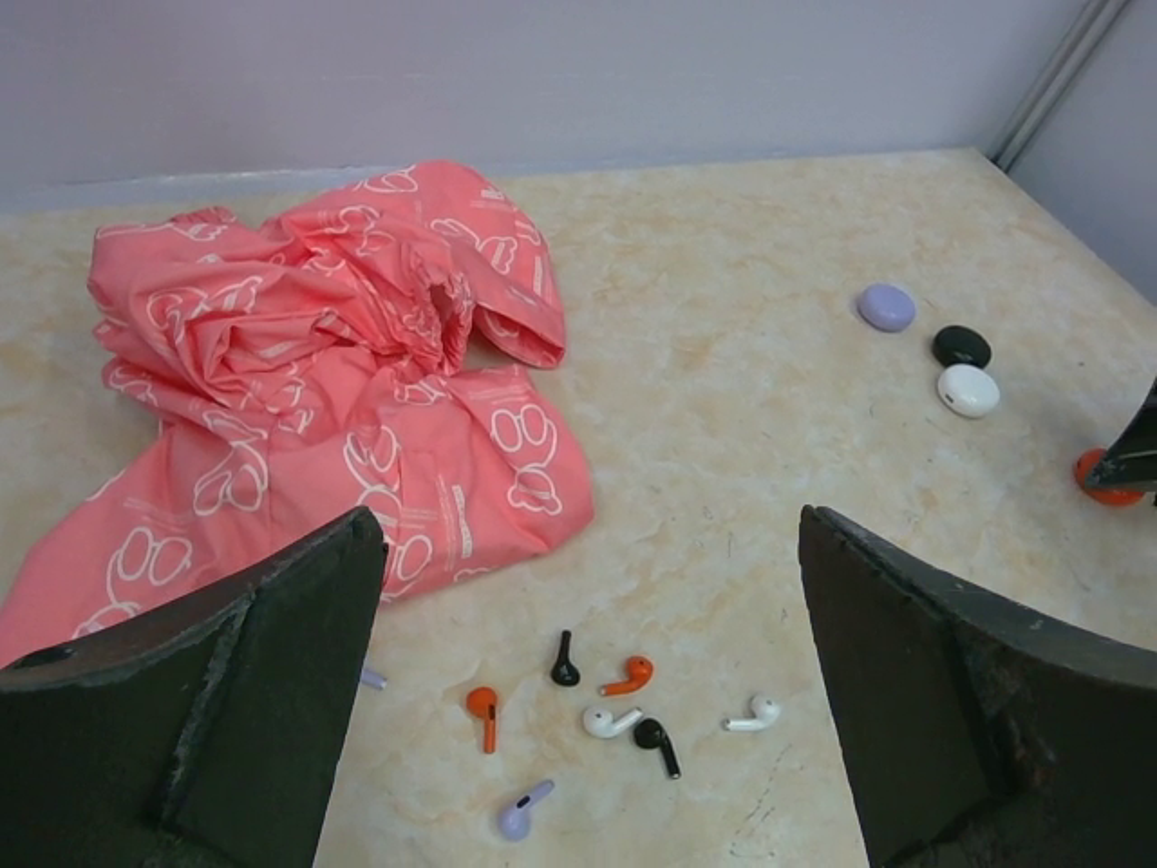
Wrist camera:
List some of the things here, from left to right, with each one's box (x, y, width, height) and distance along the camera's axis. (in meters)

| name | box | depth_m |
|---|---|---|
| pink cloth | [0, 163, 593, 501] | 0.404 |
| orange earbud | [466, 687, 31, 67] | 0.370 |
| lavender earbud | [497, 779, 58, 64] | 0.337 |
| black earbud | [550, 629, 30, 58] | 0.385 |
| white earbud | [582, 705, 62, 35] | 0.373 |
| orange earbud | [598, 656, 56, 40] | 0.394 |
| black earbud | [633, 718, 49, 61] | 0.374 |
| white earbud | [723, 694, 58, 38] | 0.391 |
| lavender earbud | [857, 284, 60, 49] | 0.618 |
| white earbud | [936, 363, 64, 55] | 0.571 |

